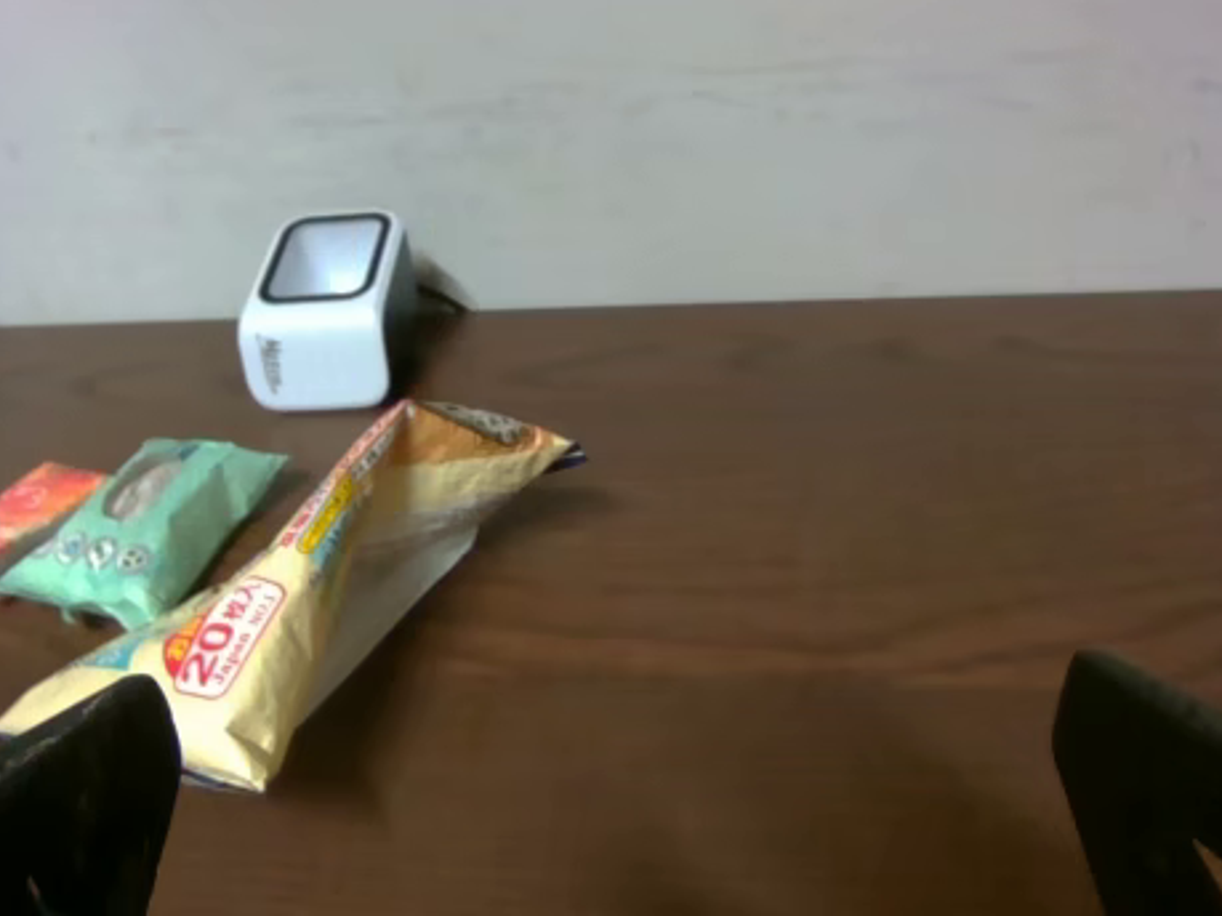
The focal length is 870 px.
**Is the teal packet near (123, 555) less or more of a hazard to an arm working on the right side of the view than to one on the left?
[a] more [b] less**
[b] less

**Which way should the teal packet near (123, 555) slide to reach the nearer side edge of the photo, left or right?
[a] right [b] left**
[b] left

